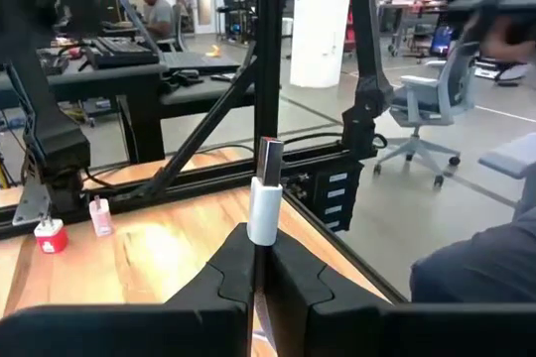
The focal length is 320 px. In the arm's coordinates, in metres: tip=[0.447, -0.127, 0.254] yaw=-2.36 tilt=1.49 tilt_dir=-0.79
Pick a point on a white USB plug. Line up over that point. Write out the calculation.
White USB plug: pixel (262, 202)
Where the gripper would land: below the picture
Gap right in the picture ≈ -0.001 m
Gap up in the picture ≈ -0.011 m (measured parallel to the ground, though from here the point appears above the landing spot)
Picture right, in the arm's axes = (cos(yaw), sin(yaw)) = (cos(-2.36), sin(-2.36)) = (-0.710, -0.704)
Picture up, in the arm's axes = (-sin(yaw), cos(yaw)) = (0.704, -0.710)
Move = gap right × picture right + gap up × picture up = -0.001 × (-0.710, -0.704) + (-0.011) × (0.704, -0.710) = (-0.007, 0.009) m
Goal = tip + move = (0.447, -0.127) + (-0.007, 0.009) = (0.440, -0.118) m
Length of the move = √((-0.007)² + 0.009²) = 0.011 m
Lined up already (within 0.02 m)? 0.011 < 0.02, so yes
